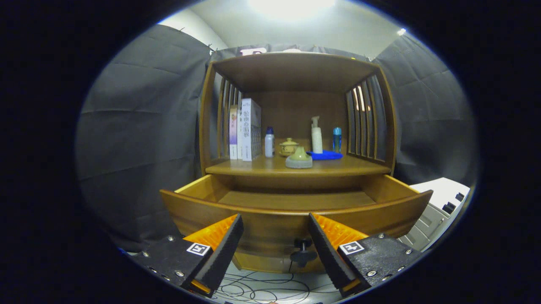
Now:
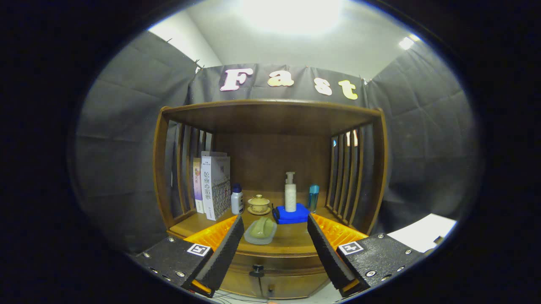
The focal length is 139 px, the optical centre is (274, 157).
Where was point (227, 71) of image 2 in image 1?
[242, 50]
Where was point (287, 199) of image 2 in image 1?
[314, 141]
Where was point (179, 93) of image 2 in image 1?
[198, 70]
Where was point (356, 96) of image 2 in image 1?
hidden
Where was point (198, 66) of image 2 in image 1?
[211, 50]
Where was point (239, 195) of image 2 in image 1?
[272, 137]
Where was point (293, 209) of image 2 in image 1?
[320, 151]
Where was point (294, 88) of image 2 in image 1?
hidden
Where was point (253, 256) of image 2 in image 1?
[298, 175]
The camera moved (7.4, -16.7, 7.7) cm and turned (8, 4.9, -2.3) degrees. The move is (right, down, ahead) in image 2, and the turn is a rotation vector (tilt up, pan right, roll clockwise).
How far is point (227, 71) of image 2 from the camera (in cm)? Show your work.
Match in image 1: (242, 50)
Lens distortion: too large to triangulate
Depth ≈ 98.9 cm
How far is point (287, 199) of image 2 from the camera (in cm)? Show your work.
Match in image 1: (314, 141)
Lens distortion: too large to triangulate
Depth ≈ 49.7 cm
